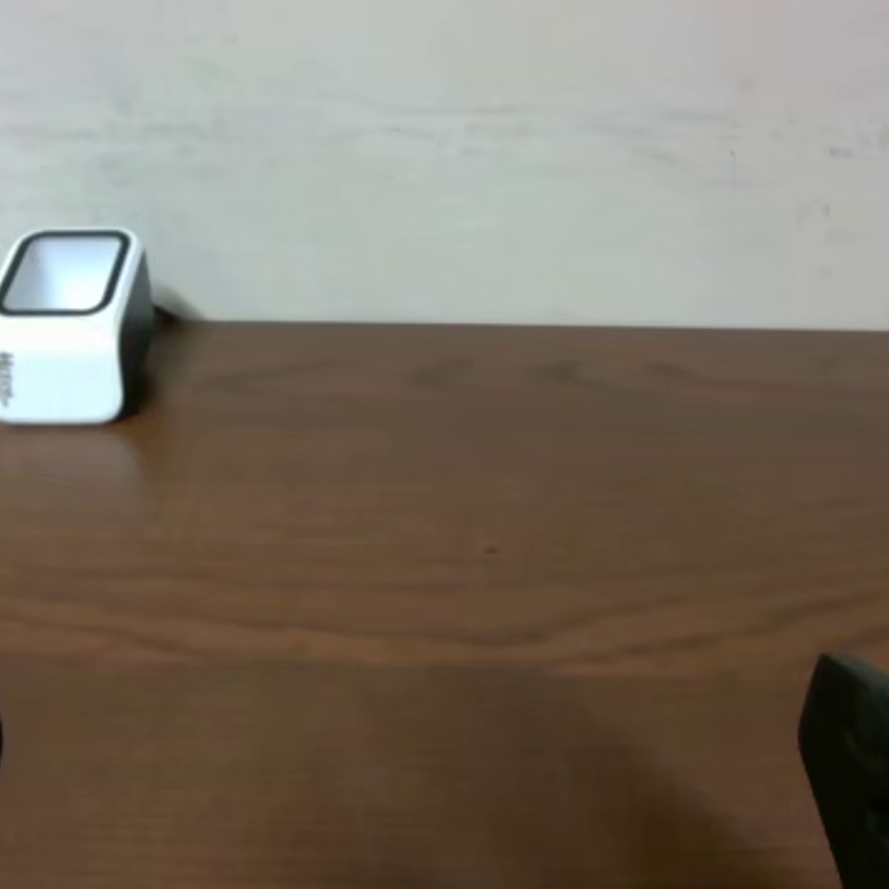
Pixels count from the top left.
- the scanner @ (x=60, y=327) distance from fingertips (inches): 16
